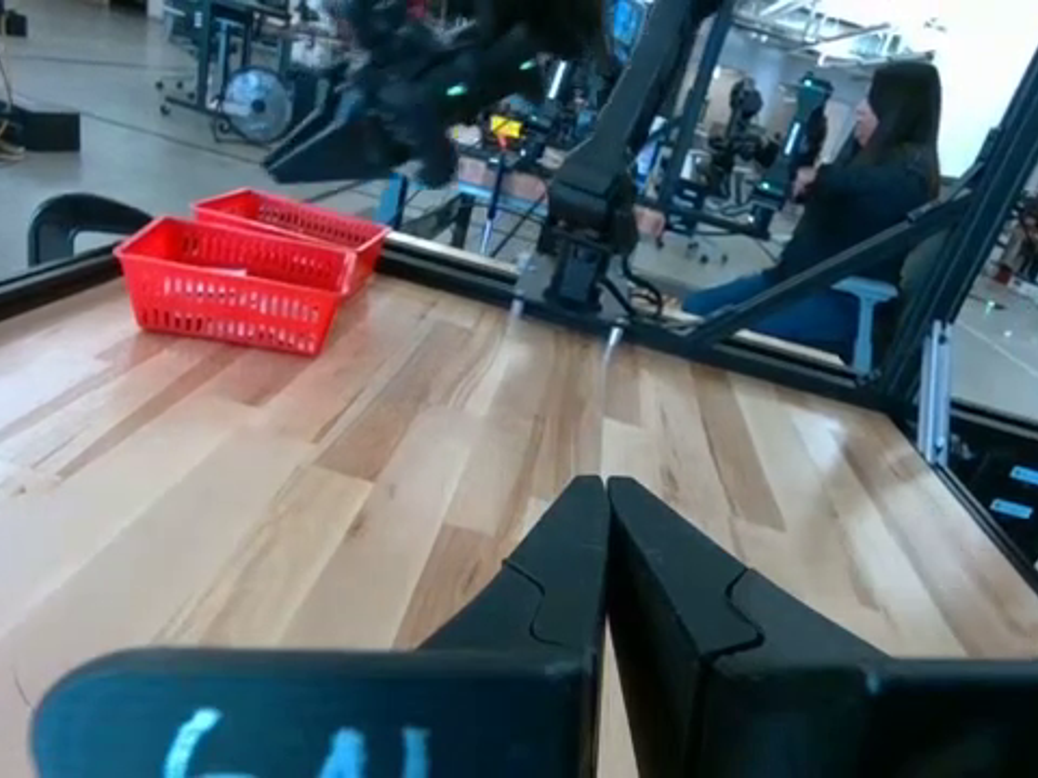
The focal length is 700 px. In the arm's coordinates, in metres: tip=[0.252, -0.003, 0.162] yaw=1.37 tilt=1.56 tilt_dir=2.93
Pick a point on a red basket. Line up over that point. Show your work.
Red basket: at (230, 284)
Spot straight below the gripper: below the picture
Offset right in the picture ≈ -0.212 m
Offset up in the picture ≈ 0.380 m
Picture right, in the arm's axes = (cos(yaw), sin(yaw)) = (cos(1.37), sin(1.37)) = (0.199, 0.980)
Picture up, in the arm's axes = (-sin(yaw), cos(yaw)) = (-0.980, 0.199)
Move = offset right × picture right + offset up × picture up = -0.212 × (0.199, 0.980) + 0.380 × (-0.980, 0.199) = (-0.415, -0.132) m
Goal = tip + move = (0.252, -0.003) + (-0.415, -0.132) = (-0.163, -0.135) m
Distance to move = √((-0.415)² + (-0.132)²) = 0.435 m
Lined up before the move (within 0.02 m)? 0.435 ≥ 0.02, so no
